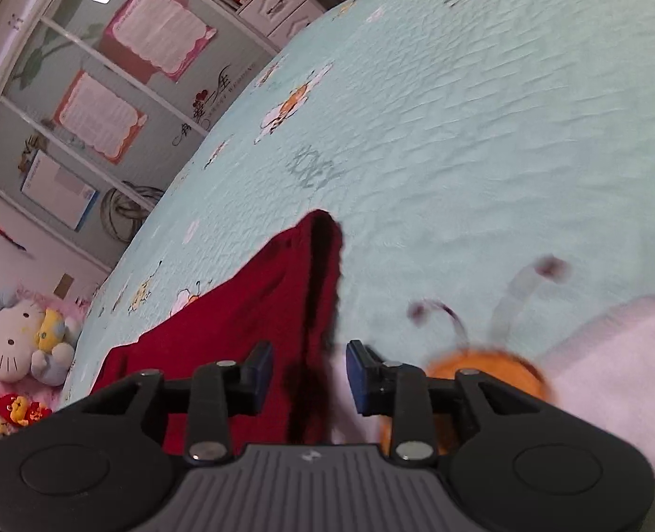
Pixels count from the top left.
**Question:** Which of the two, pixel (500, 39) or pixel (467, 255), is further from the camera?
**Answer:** pixel (500, 39)

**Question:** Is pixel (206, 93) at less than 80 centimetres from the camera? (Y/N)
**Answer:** N

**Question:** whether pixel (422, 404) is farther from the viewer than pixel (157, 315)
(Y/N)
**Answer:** N

